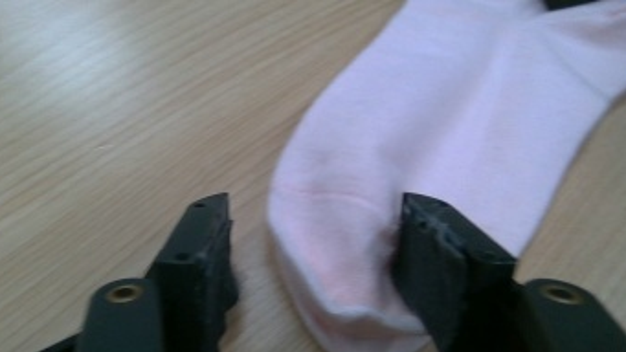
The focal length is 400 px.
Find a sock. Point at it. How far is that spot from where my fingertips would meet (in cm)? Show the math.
Where the fingertips would meet: pixel (309, 246), depth ≈ 11.4 cm
Sock: pixel (454, 116), depth ≈ 12.6 cm
Ahead = object depth − fingertip depth = 12.6 − 11.4 = 1.2 cm
Right of the fingertips ≈ 4.7 cm
Down from the fingertips ≈ -4.1 cm
Straight-line distance = √(ahead² + right² + down²) = √(1.2² + 4.7² + (-4.1)²) = 6.4 cm
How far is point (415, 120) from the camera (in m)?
0.120
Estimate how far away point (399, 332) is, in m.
0.087
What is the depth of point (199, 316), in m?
0.070
